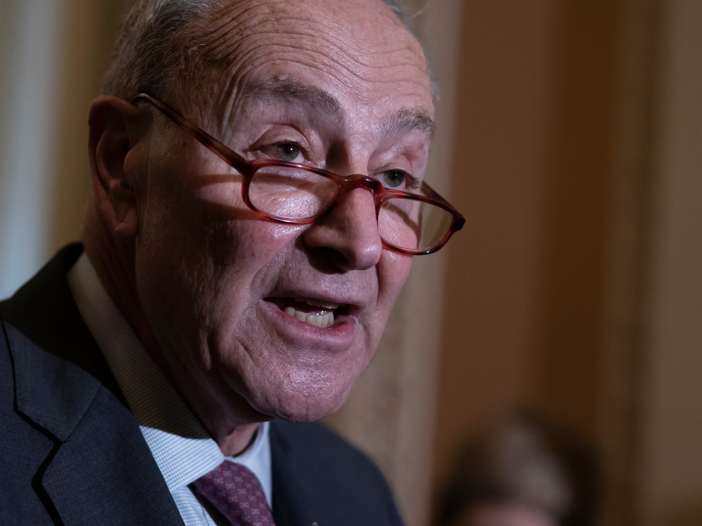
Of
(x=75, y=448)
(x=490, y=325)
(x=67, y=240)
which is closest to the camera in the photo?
(x=75, y=448)

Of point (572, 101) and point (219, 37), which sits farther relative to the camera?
point (572, 101)

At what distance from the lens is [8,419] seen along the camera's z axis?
1.03 meters

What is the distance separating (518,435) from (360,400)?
53 centimetres

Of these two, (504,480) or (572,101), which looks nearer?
(504,480)

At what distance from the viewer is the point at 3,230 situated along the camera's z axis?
343 centimetres

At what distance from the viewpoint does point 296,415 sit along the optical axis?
1106 mm

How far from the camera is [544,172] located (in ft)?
11.6

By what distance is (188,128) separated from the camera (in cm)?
110

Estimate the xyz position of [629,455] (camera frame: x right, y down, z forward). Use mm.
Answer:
(877, 607, 3406)

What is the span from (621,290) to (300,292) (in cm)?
252

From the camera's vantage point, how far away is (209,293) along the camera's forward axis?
1.08 m

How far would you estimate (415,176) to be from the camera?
1220 millimetres

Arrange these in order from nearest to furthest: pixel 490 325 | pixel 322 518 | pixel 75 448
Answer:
1. pixel 75 448
2. pixel 322 518
3. pixel 490 325

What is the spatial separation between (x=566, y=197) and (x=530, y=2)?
0.63m

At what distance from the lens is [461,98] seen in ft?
11.2

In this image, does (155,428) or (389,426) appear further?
(389,426)

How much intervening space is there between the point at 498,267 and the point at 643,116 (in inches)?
26.0

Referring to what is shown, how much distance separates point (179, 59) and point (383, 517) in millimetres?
718

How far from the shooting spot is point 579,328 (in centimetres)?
355

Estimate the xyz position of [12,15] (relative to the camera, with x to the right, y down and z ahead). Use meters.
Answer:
(-1.10, -0.80, 3.49)

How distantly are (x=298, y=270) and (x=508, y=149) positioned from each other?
2.47 m

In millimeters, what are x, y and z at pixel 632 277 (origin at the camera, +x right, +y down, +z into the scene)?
(888, 49, 3451)
